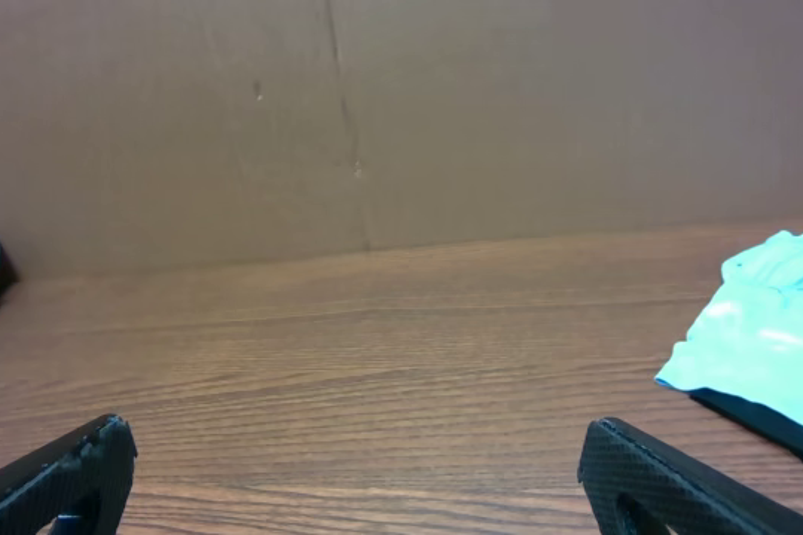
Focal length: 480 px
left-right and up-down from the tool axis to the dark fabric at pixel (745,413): 9.6 in to the right / 5.4 in down.
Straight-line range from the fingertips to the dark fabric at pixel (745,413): 12.8 in.
